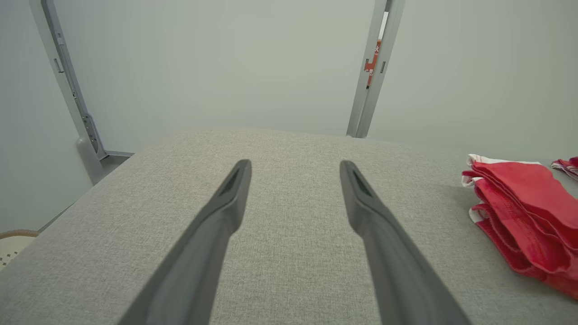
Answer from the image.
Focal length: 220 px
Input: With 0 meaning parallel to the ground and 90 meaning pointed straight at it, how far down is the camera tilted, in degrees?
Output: Approximately 34 degrees.
